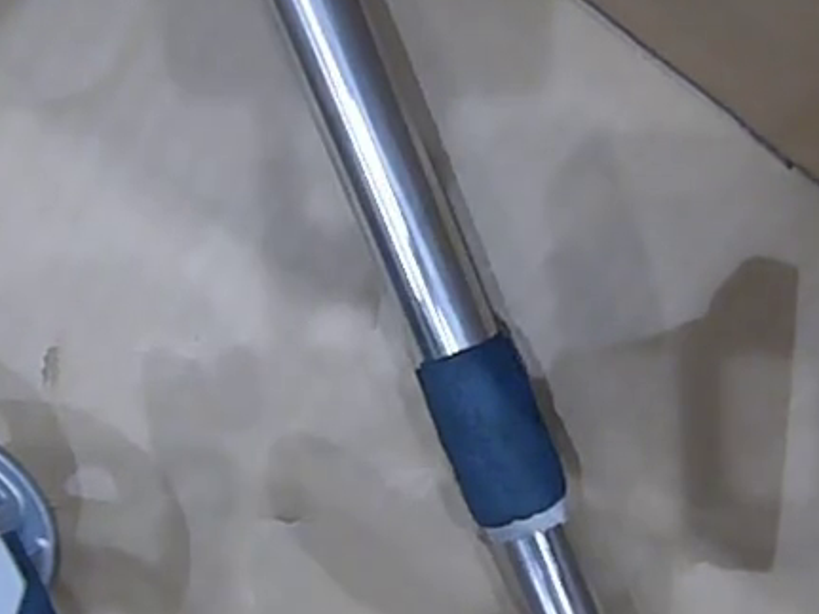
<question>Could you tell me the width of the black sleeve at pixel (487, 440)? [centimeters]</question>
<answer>1.9 cm</answer>
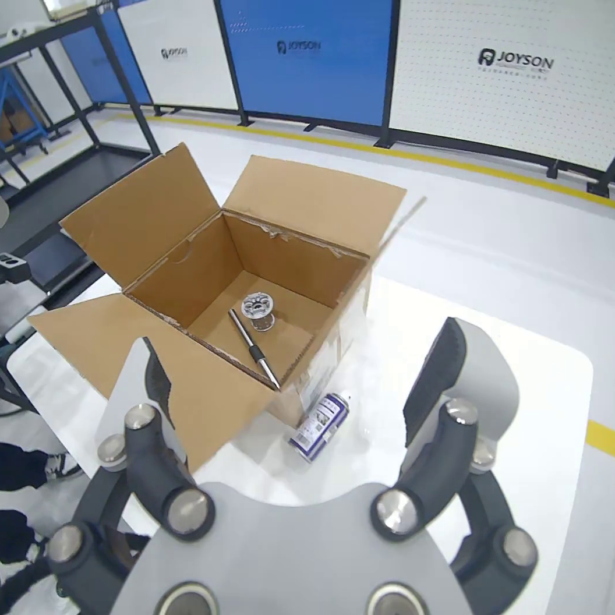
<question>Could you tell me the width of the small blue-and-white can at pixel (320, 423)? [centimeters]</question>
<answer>4.3 cm</answer>
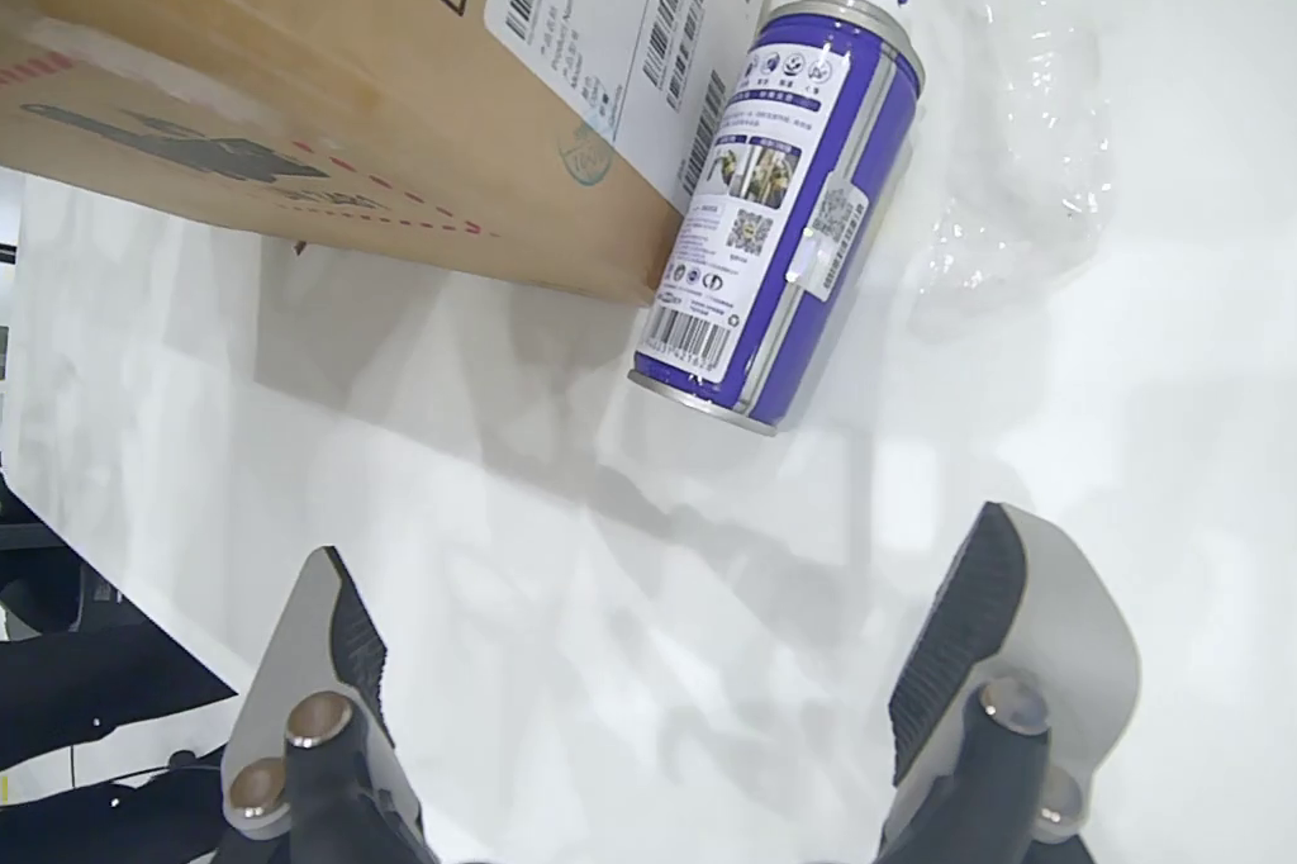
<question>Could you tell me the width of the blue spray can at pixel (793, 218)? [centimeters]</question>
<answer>4.5 cm</answer>
